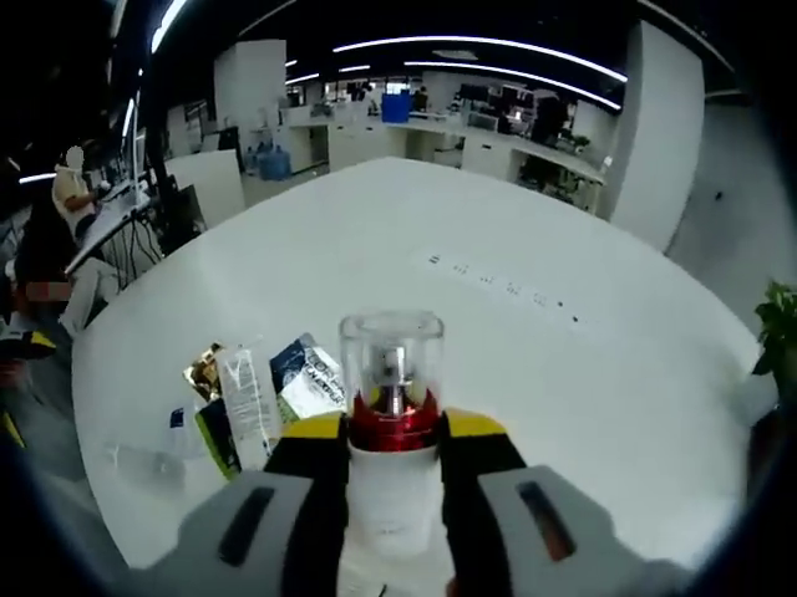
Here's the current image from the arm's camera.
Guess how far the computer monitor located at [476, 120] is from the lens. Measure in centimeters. I'd say 264.8 centimeters.
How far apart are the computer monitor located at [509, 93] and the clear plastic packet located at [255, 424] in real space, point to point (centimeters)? About 517.9 centimeters apart.
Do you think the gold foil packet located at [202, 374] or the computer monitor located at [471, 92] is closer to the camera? The gold foil packet, by the look of it.
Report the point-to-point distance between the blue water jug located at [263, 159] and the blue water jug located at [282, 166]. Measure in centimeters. approx 32.8 centimeters
